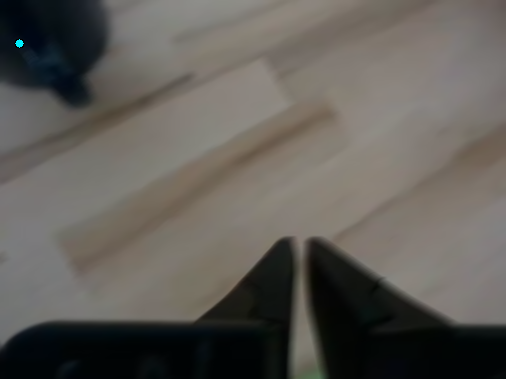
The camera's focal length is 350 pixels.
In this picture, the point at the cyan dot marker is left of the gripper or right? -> left
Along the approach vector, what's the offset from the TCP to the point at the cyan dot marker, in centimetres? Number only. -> 7.5
